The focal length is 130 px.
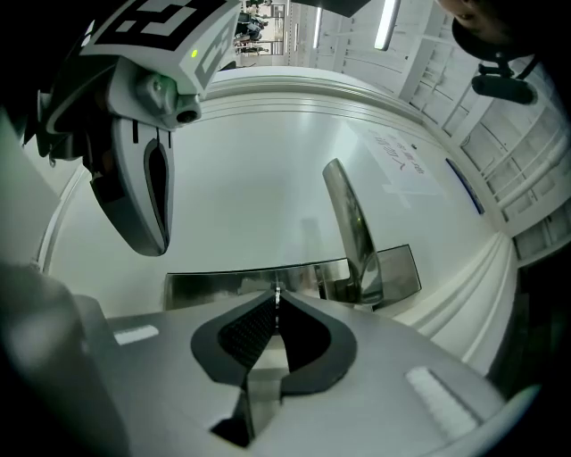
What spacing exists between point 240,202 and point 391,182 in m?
0.281

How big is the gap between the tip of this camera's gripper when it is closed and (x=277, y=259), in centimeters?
4.6

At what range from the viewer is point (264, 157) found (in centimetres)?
22.8

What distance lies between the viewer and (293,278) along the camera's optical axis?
13.3 cm

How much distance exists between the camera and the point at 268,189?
19.4cm

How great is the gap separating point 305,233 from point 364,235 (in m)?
0.082

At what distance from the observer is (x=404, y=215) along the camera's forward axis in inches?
7.31

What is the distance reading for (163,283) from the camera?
126 mm

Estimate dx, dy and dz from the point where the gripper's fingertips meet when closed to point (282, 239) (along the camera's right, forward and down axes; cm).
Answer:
(0.5, 5.4, -3.6)

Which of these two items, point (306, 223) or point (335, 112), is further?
point (335, 112)

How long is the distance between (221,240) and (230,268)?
3.7cm

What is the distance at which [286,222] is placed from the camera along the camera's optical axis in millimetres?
171

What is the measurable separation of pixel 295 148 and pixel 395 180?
0.216 m

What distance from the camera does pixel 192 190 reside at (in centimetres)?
19.1

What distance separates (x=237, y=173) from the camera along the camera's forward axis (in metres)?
0.208

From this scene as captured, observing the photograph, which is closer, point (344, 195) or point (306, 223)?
point (344, 195)

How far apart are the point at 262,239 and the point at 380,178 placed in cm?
24.8

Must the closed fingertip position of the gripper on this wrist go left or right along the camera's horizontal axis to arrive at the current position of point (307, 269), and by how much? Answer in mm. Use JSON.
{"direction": "right", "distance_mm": 32}

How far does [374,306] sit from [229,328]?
0.507 ft

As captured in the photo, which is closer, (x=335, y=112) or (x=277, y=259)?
(x=277, y=259)

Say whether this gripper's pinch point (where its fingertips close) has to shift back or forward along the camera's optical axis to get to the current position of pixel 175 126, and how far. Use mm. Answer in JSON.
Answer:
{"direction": "back", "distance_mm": 20}

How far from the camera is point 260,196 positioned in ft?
0.617

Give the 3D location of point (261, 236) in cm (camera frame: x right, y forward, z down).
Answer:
(-2.7, 16.1, 1.4)

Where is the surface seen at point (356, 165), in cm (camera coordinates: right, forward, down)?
(14.1, 23.2, -11.7)

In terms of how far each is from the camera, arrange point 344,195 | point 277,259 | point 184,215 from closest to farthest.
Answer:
point 344,195
point 277,259
point 184,215

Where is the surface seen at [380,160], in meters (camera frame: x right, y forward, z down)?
(0.219, 0.249, -0.148)

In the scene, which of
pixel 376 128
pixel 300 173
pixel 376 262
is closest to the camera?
pixel 376 262
